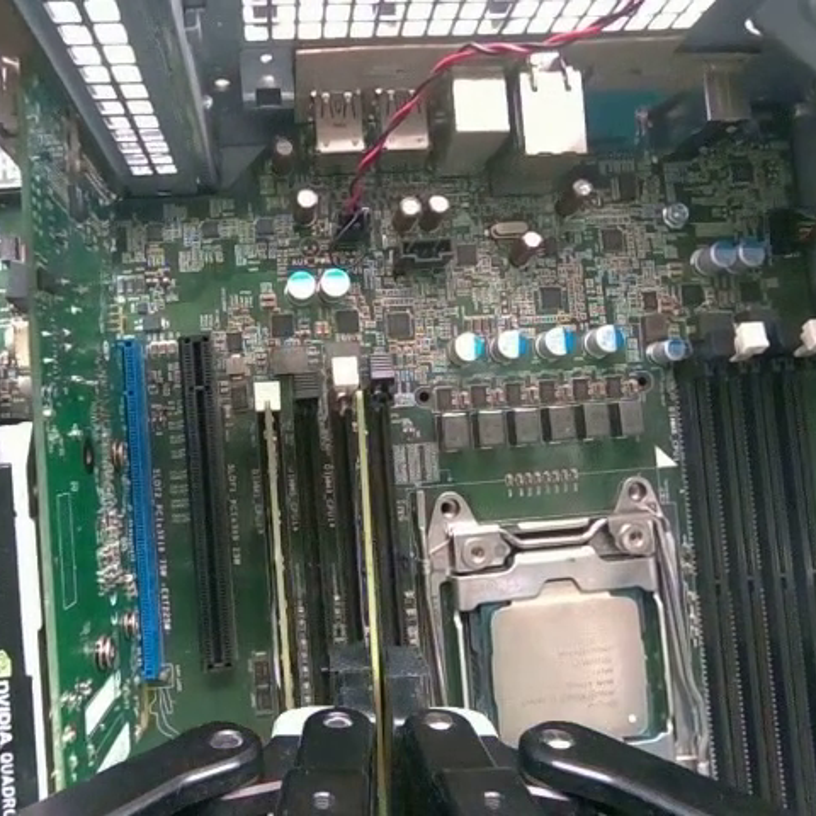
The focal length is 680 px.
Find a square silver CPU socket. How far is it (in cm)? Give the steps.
Position in the image: (566, 650)
Edge pixels: (491, 668), (644, 659)
Span in the image = √((644 − 491)² + (668 − 659)²) = 153 px
Physical span ≈ 4.4 cm
Depth = focal length × physical span ÷ span in the image = 680 × 4.4 ÷ 153 = 19.6 cm
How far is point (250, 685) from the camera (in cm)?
18.7
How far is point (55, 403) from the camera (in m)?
0.12
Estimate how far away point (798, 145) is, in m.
0.20
